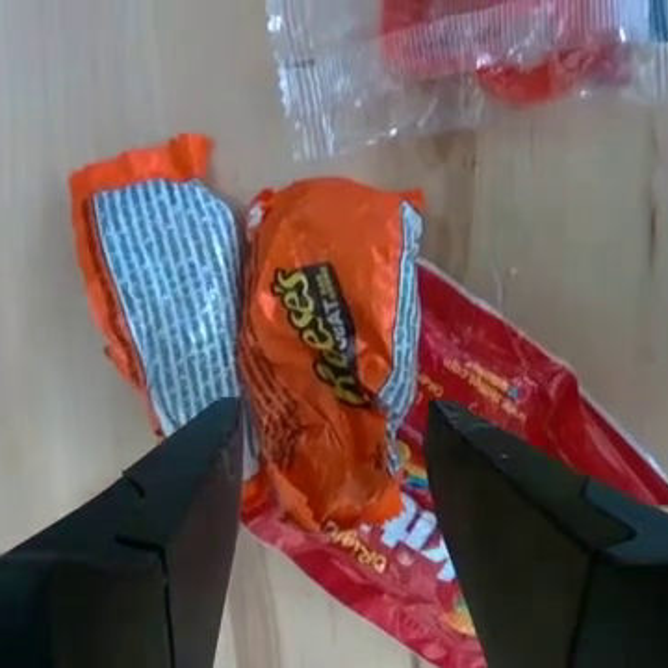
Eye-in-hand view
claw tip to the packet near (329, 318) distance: 22 millimeters
